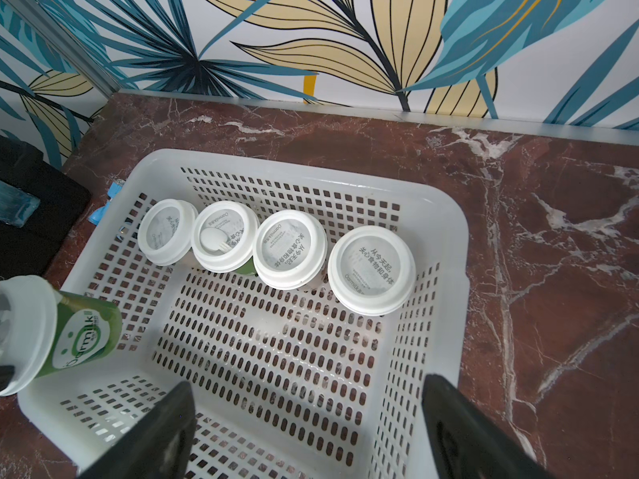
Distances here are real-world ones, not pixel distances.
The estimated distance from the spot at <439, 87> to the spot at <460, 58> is 1.6 inches.
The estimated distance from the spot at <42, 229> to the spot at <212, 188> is 12.7 inches.
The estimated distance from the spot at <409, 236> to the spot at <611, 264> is 7.6 inches.
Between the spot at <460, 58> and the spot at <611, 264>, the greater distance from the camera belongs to the spot at <460, 58>.
